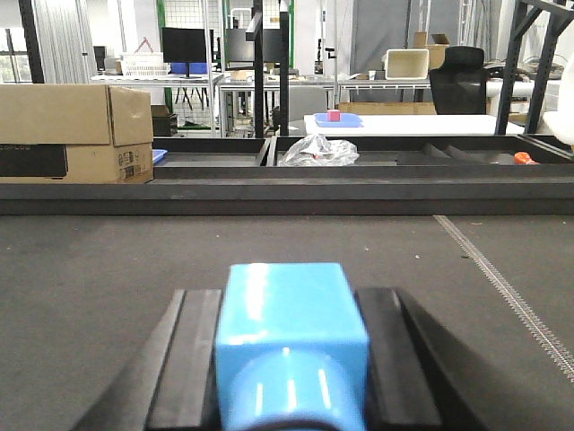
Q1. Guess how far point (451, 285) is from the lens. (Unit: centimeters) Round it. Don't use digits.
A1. seventy-three centimetres

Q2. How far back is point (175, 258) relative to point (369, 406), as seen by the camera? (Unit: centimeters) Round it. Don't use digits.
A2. seventy-four centimetres

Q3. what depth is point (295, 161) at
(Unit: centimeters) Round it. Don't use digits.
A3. one hundred sixty-five centimetres

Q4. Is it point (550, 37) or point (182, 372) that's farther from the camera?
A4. point (550, 37)

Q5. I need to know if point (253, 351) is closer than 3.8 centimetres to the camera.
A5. no

